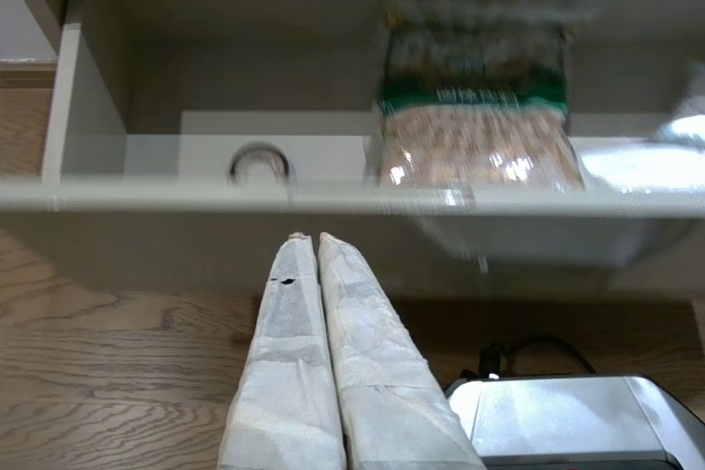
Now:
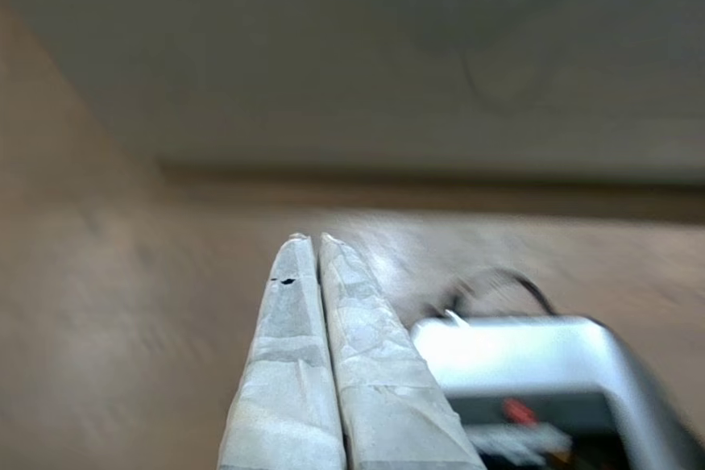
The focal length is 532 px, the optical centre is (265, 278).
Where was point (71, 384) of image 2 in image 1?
[89, 464]
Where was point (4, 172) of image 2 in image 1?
[38, 251]
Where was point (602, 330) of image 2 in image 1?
[655, 388]
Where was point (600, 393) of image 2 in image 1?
[665, 460]
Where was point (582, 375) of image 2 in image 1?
[641, 441]
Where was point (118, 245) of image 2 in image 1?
[143, 319]
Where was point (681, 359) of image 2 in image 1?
out of view
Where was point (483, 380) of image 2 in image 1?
[529, 444]
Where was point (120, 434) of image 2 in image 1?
out of view
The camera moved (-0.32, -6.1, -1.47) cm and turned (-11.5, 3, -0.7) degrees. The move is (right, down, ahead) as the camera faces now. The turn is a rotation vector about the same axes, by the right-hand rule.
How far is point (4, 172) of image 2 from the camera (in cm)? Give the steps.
Match in image 1: (38, 251)
Lens distortion: small
With the camera's turn undone = (38, 251) rotated by (11.5, -3, 0.7) degrees = (-3, 136)
Parallax in y = 136 - 172 = -36 px
Pixels from centre = 136 - 278 = -142 px
Depth = (focal length × move down - pixels from centre × move ahead) / parallax = (532 × (-6.1) - (-142) × (-1.47)) / (-36) = (-3245.2 - 208.74) / (-36) = -3453.94 / (-36) = 95.9 cm
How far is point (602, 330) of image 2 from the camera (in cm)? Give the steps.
Match in image 1: (655, 388)
Lens distortion: small
With the camera's turn undone = (655, 388) rotated by (11.5, -3, 0.7) degrees = (606, 282)
Parallax in y = 282 - 330 = -48 px
Pixels from centre = 282 - 278 = 4 px
Depth = (focal length × move down - pixels from centre × move ahead) / parallax = (532 × (-6.1) - 4 × (-1.47)) / (-48) = (-3245.2 - (-5.88)) / (-48) = -3239.32 / (-48) = 67.5 cm
